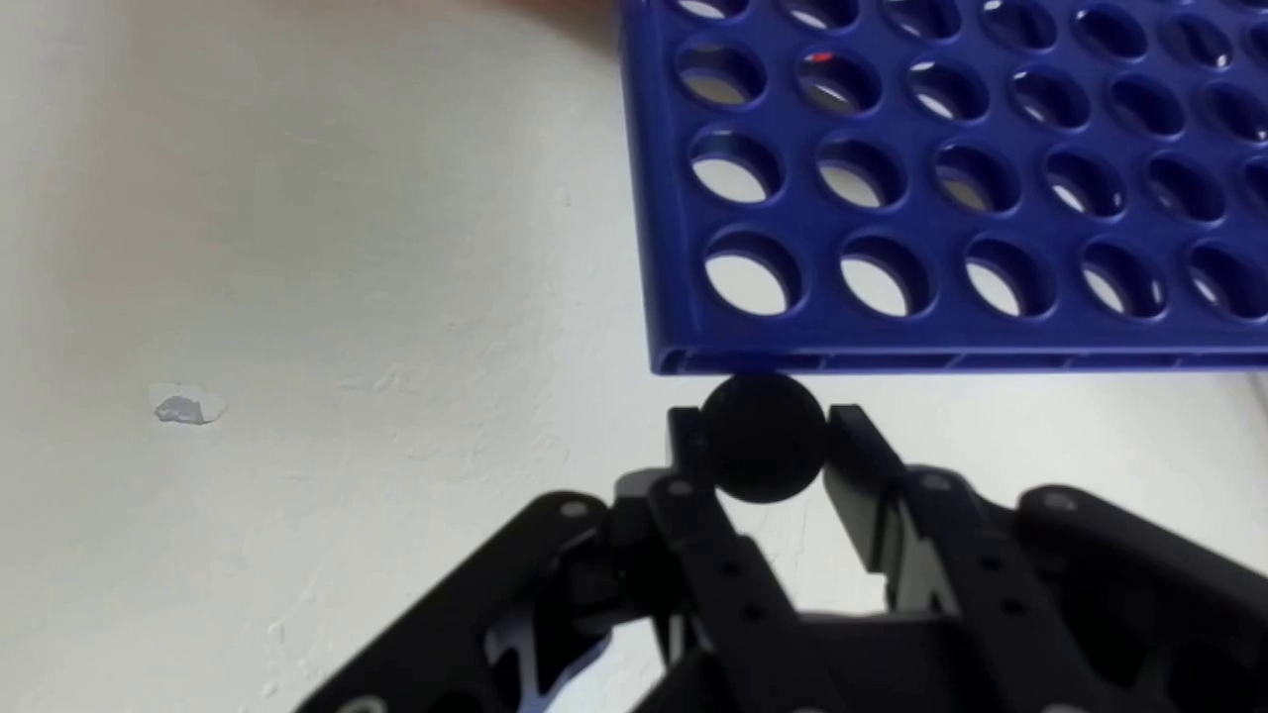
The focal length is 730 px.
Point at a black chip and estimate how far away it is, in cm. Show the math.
Position in the image: (763, 457)
Edge pixels: (759, 374), (770, 502)
Size in pixels = √((770 − 759)² + (502 − 374)²) = 128 px
Physical size ≈ 2.9 cm
Depth = focal length × physical size / size in pixels = 730 × 2.9 / 128 = 16.5 cm
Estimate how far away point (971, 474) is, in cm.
49.6
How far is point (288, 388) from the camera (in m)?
0.251
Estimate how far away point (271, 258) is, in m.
0.262
